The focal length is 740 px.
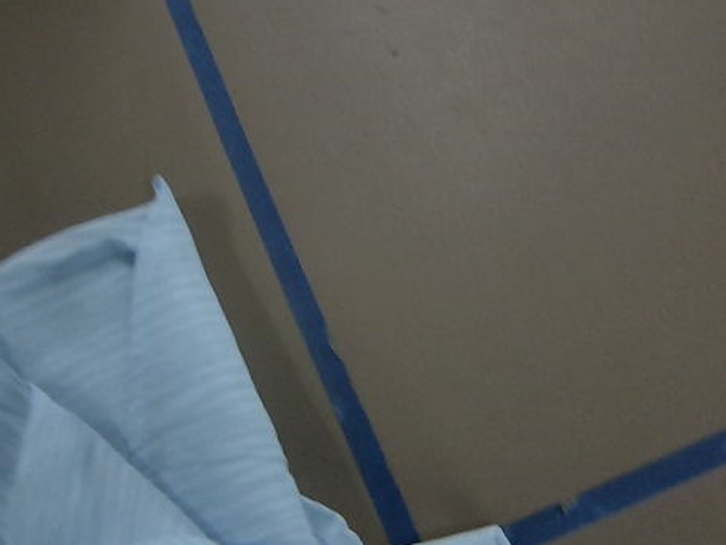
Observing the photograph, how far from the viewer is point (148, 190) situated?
293 mm

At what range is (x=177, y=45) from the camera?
1.019 feet

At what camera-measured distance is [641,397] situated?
0.851 feet

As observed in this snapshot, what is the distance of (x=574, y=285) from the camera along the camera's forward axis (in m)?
0.272

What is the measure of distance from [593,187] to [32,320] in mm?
218

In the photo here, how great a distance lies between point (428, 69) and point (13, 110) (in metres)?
0.176

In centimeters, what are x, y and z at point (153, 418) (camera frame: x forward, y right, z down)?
(25.8, -7.3, 5.1)

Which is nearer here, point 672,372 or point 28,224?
point 672,372

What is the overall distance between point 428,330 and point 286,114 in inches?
4.12

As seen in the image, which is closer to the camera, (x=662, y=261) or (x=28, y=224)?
(x=662, y=261)

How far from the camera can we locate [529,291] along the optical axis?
0.893ft

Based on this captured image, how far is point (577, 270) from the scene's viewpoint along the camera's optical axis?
0.273 meters

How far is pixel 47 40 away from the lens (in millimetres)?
316

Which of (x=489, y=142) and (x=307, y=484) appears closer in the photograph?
(x=307, y=484)

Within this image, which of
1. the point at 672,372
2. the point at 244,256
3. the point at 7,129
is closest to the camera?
the point at 672,372

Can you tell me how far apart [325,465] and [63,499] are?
0.092 m

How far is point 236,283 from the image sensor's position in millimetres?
281

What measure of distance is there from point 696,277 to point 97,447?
0.221m

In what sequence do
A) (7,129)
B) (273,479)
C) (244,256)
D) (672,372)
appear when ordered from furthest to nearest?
(7,129), (244,256), (672,372), (273,479)

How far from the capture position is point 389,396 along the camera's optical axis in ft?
0.869

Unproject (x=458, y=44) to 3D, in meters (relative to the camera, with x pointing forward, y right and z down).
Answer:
(0.301, 0.039, -0.093)

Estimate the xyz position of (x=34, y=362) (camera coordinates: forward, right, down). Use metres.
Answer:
(0.276, -0.123, 0.034)

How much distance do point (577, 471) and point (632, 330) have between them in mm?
53
